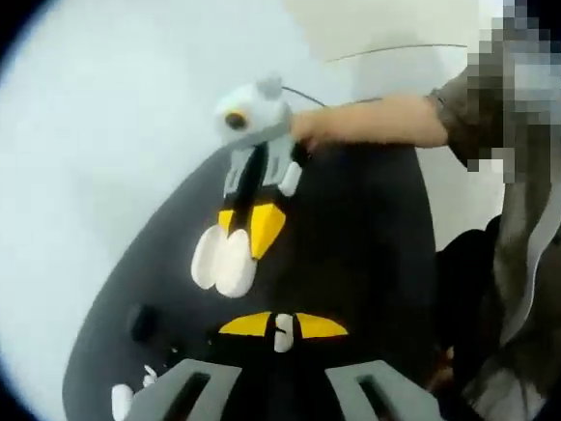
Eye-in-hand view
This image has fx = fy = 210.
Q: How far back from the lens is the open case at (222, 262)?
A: 18.0 cm
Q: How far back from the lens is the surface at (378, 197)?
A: 20.2 cm
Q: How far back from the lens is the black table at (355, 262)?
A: 15.7 cm
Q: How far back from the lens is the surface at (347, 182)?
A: 24.7 cm
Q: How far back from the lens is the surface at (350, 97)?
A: 54.8 cm
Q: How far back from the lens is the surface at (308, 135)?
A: 26.3 cm
